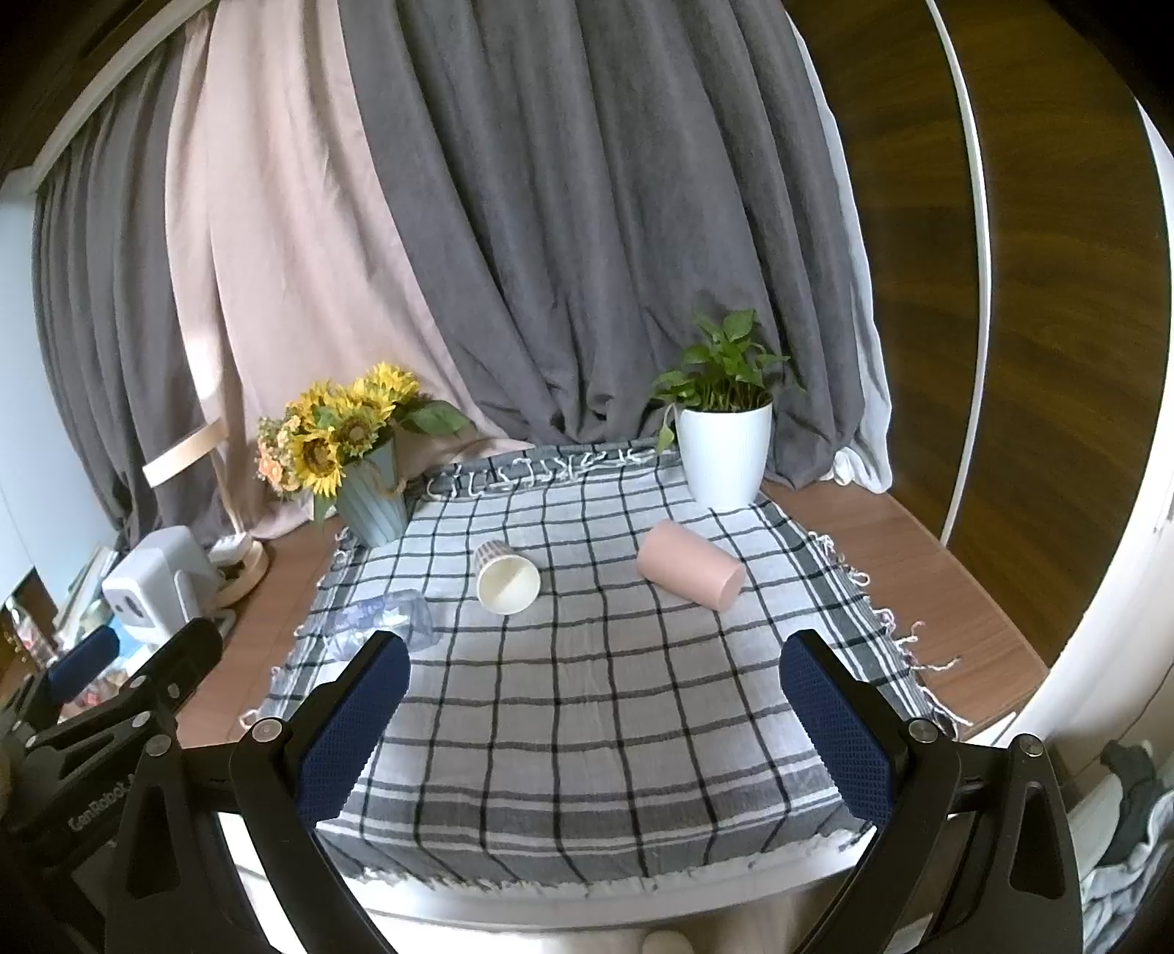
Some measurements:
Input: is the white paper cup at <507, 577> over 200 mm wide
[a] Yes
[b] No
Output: b
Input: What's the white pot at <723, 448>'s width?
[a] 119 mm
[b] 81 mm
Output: a
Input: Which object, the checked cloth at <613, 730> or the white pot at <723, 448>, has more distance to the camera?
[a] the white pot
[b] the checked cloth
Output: a
